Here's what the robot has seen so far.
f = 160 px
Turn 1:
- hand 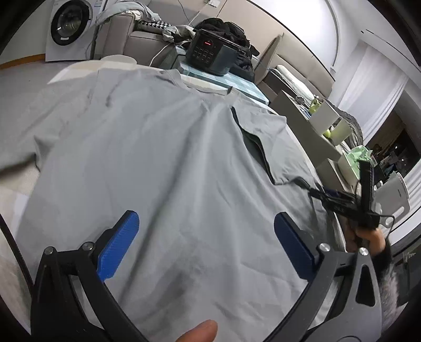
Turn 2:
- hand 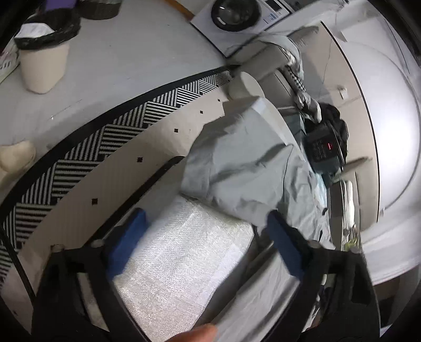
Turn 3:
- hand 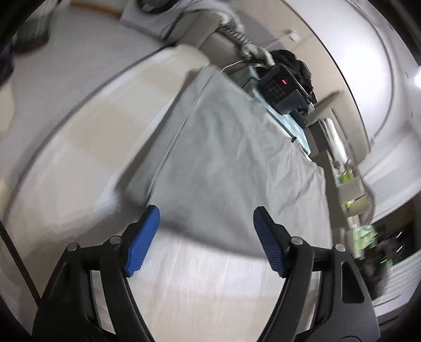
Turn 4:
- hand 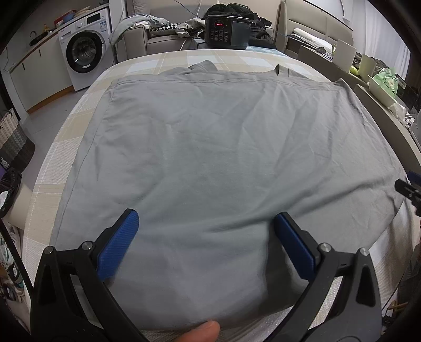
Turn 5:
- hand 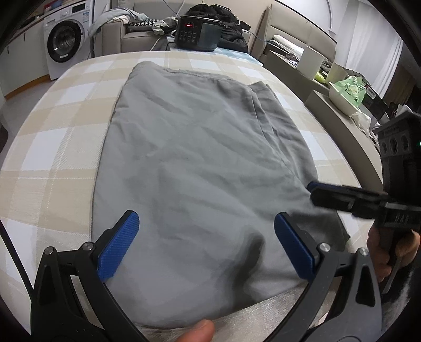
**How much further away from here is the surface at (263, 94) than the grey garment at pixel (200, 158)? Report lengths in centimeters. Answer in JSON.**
{"value_cm": 11.2}

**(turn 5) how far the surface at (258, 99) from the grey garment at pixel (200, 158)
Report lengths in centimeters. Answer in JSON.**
{"value_cm": 17.5}

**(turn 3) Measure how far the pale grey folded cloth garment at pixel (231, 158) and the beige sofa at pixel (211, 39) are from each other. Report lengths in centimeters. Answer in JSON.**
{"value_cm": 141.7}

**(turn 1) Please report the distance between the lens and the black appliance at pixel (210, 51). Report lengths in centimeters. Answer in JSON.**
{"value_cm": 77.3}

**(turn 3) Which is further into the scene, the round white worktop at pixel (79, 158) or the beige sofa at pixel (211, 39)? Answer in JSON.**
{"value": "beige sofa"}

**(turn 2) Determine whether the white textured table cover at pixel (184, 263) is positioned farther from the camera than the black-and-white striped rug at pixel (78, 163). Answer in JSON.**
{"value": false}

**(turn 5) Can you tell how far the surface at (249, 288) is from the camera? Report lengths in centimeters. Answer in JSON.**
{"value_cm": 10.8}

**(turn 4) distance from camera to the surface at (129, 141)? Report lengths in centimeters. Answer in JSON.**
{"value_cm": 15.8}

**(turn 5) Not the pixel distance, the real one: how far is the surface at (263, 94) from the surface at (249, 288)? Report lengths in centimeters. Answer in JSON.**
{"value_cm": 32.9}

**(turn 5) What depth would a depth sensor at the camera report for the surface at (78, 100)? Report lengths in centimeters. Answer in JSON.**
{"value_cm": 22.8}

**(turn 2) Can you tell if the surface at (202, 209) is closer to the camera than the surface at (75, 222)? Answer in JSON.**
{"value": true}

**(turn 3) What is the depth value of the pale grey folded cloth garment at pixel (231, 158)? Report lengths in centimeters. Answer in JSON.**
{"value_cm": 25.2}

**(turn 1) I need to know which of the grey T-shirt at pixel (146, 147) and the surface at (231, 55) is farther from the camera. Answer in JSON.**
{"value": "surface at (231, 55)"}

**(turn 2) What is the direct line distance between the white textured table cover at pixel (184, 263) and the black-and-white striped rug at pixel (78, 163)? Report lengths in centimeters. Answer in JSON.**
{"value_cm": 55.6}

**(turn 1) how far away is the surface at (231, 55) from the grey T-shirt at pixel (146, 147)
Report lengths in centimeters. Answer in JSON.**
{"value_cm": 93.5}

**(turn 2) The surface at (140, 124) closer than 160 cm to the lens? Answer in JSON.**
{"value": true}

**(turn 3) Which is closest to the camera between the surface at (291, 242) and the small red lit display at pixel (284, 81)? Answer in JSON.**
{"value": "surface at (291, 242)"}

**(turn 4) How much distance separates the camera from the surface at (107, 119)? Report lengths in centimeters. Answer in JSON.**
{"value_cm": 18.3}

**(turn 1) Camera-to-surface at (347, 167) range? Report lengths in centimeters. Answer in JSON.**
{"value_cm": 42.4}

